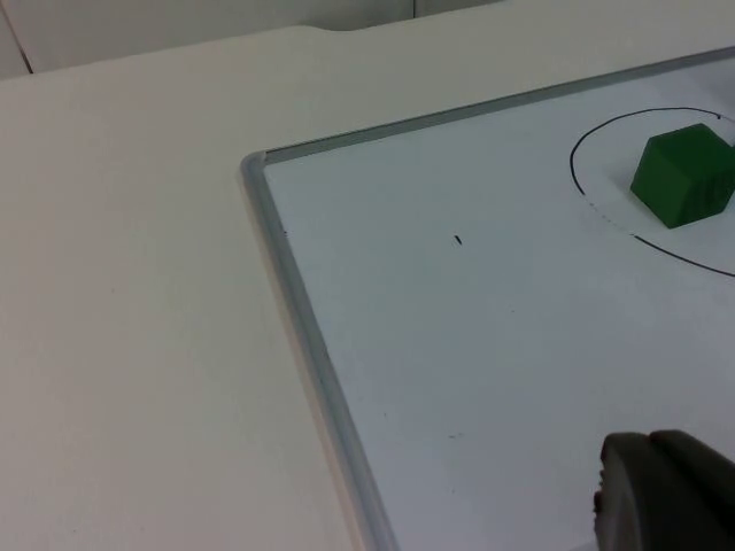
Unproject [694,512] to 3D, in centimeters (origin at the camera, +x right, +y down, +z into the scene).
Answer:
(4.1, 2.9, 9.0)

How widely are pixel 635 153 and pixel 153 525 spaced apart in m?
0.455

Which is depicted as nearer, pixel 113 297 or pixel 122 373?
pixel 122 373

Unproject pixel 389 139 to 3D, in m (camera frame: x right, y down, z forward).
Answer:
(0.015, -0.127, 0.600)

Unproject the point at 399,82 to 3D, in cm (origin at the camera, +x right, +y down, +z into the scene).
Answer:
(2.5, -19.3, 66.2)

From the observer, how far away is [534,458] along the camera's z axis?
15.88 inches

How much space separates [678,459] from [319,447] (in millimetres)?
324

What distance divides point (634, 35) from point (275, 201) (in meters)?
0.415

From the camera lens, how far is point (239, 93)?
653mm

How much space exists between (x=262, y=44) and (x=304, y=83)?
0.274 feet

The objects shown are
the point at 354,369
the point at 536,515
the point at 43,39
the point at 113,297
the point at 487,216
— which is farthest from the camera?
the point at 43,39

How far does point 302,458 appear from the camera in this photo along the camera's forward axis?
0.408 metres

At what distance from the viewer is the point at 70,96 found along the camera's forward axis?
65.2 centimetres

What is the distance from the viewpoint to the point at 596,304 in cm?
47.7

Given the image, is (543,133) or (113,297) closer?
(113,297)

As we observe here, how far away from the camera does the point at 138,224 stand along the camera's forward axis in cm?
54.0

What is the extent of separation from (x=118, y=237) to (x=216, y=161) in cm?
10.7

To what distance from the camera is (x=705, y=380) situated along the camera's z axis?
17.21 inches

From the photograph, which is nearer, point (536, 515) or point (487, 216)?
point (536, 515)

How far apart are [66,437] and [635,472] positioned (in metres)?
0.391

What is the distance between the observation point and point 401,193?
1.820 ft

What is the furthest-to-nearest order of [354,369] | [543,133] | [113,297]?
1. [543,133]
2. [113,297]
3. [354,369]

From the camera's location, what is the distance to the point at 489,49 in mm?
696
